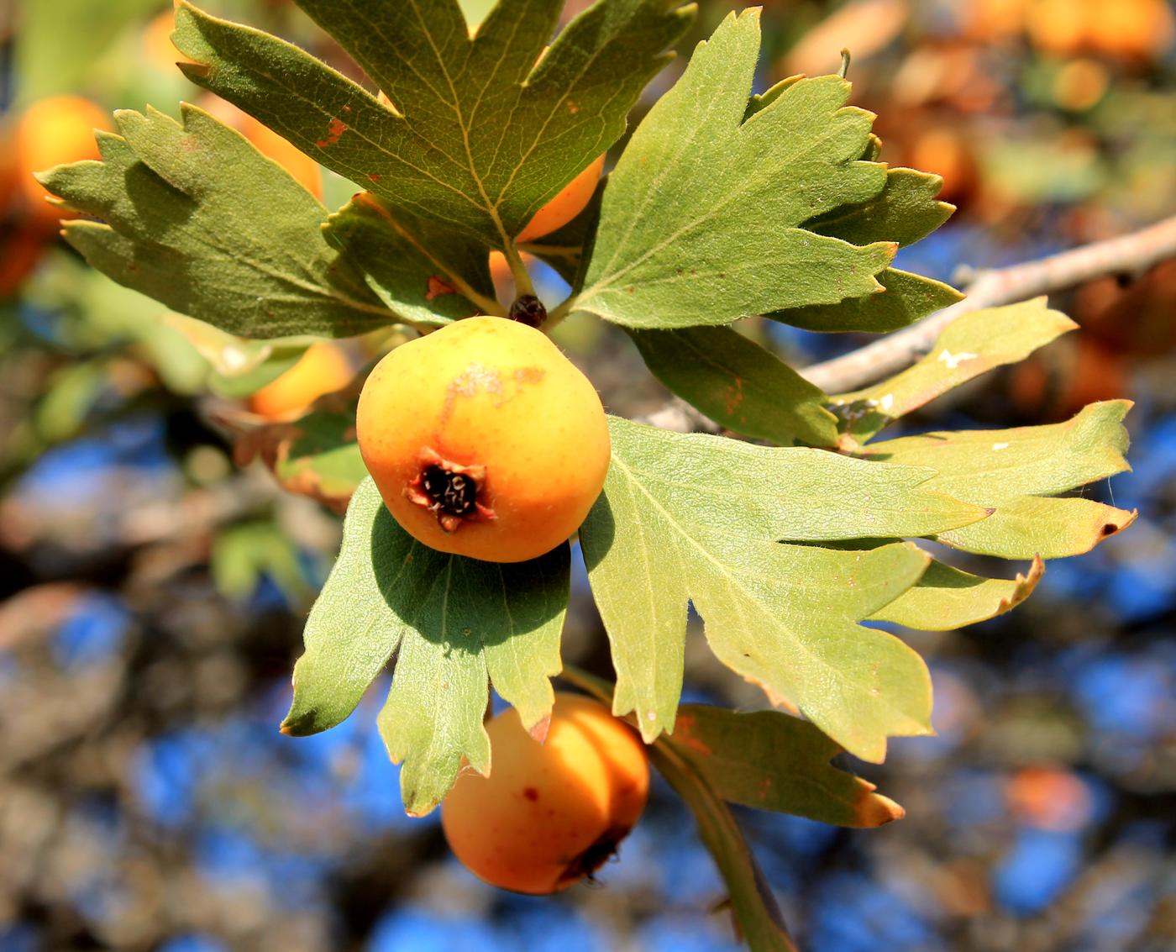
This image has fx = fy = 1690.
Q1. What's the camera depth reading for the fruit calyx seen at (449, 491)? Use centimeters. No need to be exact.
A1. 12 centimetres

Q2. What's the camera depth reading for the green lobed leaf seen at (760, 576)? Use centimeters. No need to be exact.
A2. 13 centimetres

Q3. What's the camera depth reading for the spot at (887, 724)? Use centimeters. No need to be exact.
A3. 12 centimetres

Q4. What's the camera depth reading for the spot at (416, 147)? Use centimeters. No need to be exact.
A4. 13 centimetres

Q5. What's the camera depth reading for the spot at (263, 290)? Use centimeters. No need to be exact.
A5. 14 centimetres

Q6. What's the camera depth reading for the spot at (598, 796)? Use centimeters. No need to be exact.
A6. 16 centimetres

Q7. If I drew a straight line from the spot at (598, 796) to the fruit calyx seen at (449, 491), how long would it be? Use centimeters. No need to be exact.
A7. 5 centimetres

